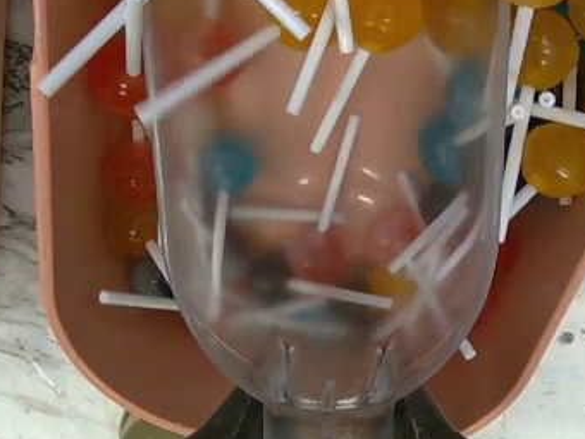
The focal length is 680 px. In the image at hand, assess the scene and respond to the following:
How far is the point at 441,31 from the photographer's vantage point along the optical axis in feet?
0.43

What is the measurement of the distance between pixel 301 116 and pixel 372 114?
0.01 metres

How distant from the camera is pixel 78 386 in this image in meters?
0.21

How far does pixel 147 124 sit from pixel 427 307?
0.06 metres

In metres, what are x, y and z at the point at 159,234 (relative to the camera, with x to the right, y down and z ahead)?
(-0.029, 0.004, 0.153)

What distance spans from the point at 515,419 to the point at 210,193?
13.1cm

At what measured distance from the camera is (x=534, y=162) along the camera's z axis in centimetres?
12.6

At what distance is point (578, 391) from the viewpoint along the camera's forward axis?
0.20m

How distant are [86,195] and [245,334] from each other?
0.04m

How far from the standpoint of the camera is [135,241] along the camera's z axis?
6.07 inches

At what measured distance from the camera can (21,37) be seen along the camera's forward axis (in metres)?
0.16

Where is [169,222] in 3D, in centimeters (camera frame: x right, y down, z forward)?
(-2.4, 0.1, 13.6)

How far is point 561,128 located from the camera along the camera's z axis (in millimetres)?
123

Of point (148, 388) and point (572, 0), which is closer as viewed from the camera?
point (572, 0)

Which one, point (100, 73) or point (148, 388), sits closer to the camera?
point (100, 73)

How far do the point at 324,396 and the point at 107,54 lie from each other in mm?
75

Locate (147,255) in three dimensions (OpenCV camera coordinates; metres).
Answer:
(-0.033, 0.009, 0.157)

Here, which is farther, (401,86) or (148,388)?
(148,388)

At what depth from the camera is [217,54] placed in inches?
5.18

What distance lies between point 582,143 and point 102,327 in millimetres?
107

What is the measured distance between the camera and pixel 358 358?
0.406 ft
